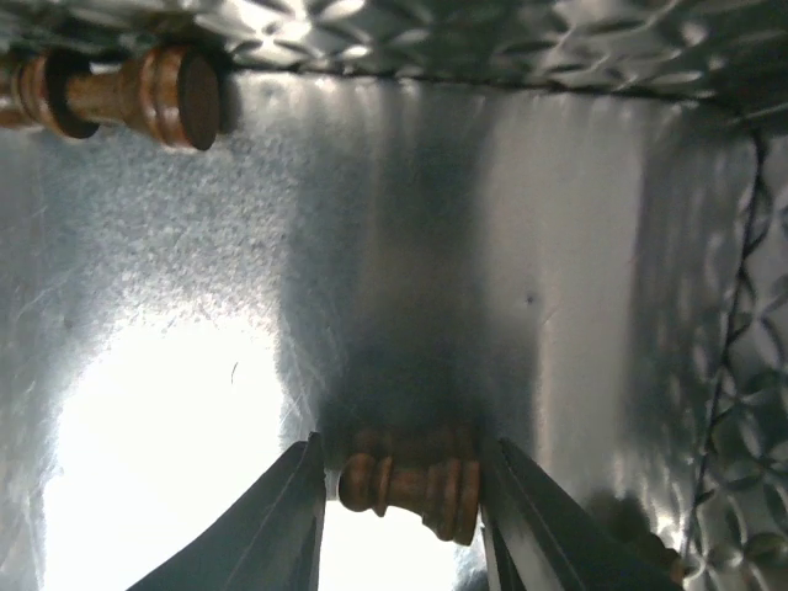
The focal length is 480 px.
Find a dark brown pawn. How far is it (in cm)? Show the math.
Location: (441, 491)
Endpoints: (339, 485), (478, 504)
Size in pixels = sqrt((478 - 339)^2 + (504 - 485)^2) = 140 px
True size ≈ 2.7 cm
Distance = focal length * true size / size in pixels = 480 * 2.7 / 140 = 9.3 cm
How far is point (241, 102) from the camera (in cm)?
9.1
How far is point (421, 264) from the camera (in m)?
0.096
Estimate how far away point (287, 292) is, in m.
0.097
